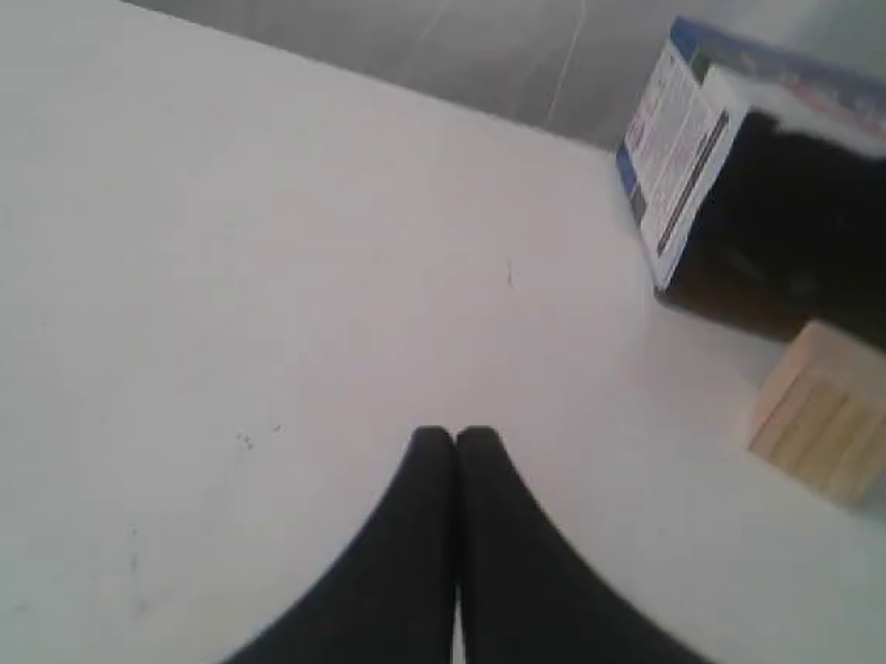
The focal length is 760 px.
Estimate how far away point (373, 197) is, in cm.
54.8
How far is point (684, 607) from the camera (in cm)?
32.5
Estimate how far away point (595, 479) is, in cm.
37.2
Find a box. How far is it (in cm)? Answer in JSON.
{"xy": [792, 193], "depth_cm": 50.0}
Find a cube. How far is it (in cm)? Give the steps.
Pixel: (831, 412)
Edge pixels: (795, 478), (875, 348)
Span in pixels = sqrt((875 - 795)^2 + (478 - 348)^2) = 153 px
Physical span: about 9.0 cm
Distance = focal length * physical span / span in pixels = 760 * 9.0 / 153 = 44.7 cm
